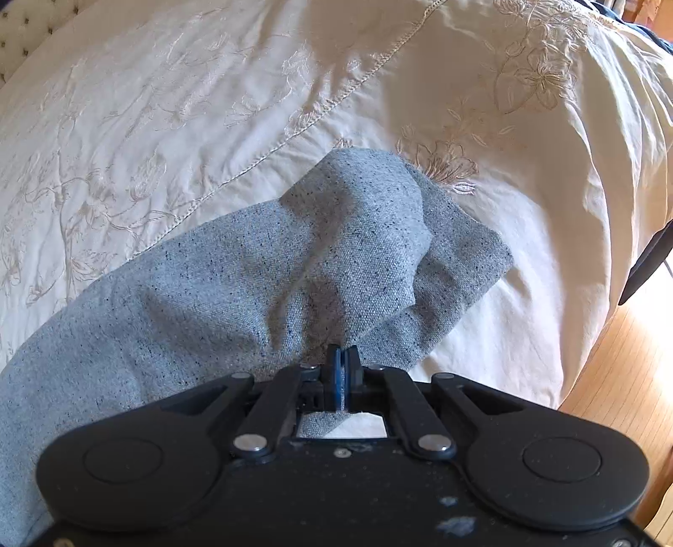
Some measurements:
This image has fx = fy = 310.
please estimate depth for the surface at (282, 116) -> 285 millimeters or so.
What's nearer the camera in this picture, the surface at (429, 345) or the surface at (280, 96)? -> The surface at (429, 345), it seems.
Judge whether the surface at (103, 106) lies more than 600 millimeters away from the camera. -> No
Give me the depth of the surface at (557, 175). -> Looks like 211 millimeters.
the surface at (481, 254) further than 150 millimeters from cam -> Yes
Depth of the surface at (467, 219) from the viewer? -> I'd say 213 millimeters.
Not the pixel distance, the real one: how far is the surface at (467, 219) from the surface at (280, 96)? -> 236 millimeters
